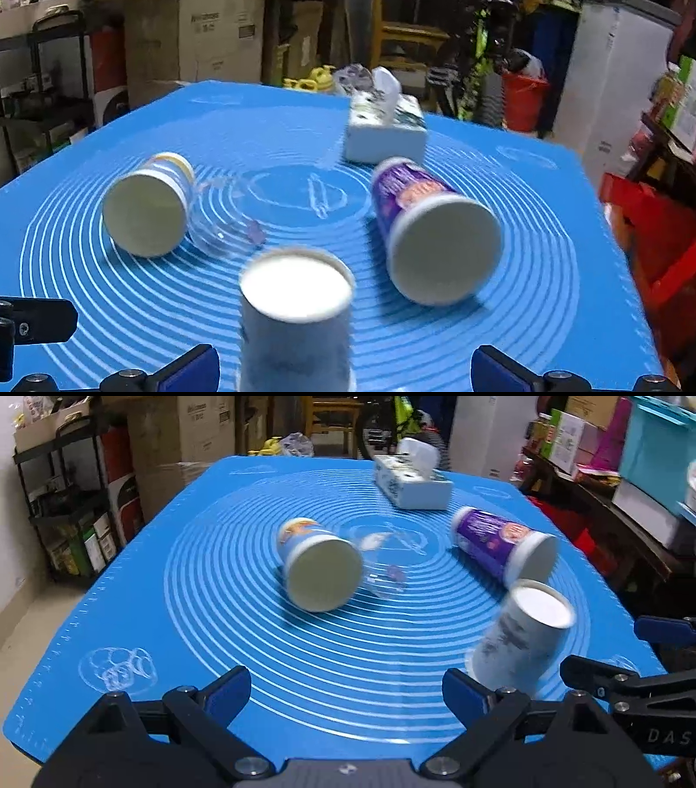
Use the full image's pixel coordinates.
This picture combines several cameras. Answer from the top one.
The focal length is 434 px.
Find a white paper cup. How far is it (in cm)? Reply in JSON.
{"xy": [296, 337], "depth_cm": 17.7}
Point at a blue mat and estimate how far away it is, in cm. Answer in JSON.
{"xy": [527, 337], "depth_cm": 28.1}
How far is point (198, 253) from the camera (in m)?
0.324
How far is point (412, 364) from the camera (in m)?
0.257
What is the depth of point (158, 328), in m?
0.257
